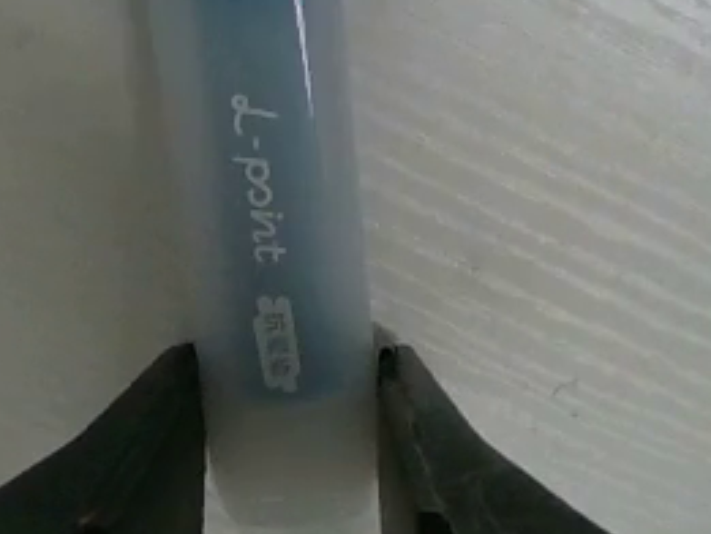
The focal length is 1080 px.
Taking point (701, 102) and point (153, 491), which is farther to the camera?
point (701, 102)

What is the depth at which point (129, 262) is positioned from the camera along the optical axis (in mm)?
147

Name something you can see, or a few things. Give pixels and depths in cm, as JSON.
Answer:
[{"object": "light blue highlighter", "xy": [241, 31], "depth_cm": 12.9}]

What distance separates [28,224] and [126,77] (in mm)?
25

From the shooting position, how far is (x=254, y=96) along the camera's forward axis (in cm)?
13.2

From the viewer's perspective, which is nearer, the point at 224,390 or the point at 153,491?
the point at 153,491

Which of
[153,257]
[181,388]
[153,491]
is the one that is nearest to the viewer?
[153,491]

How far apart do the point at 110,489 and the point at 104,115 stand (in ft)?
0.207

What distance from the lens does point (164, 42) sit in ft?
0.436

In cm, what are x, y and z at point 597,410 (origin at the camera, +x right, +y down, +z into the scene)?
(3.5, 2.1, 15.7)

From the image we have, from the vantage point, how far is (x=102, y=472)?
3.83 inches

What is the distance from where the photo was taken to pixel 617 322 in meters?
0.153

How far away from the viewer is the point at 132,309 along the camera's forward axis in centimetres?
15.0

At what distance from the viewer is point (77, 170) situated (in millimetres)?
143

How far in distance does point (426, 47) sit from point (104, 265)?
53 millimetres

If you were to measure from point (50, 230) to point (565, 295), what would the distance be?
0.072 metres

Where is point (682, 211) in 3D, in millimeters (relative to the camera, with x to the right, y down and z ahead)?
(45, -8, 149)

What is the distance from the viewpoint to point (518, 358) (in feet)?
0.506
